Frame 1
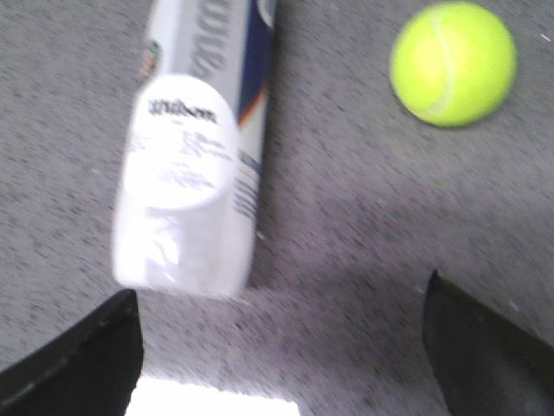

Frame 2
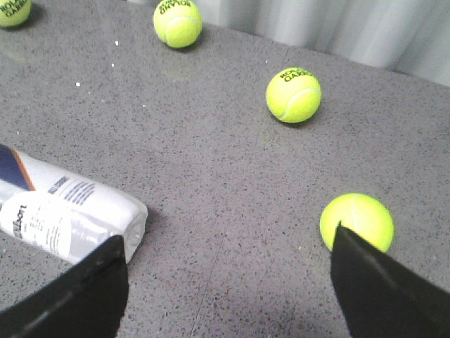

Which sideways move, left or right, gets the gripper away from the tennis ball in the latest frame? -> left
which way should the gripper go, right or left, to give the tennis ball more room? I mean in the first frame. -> left
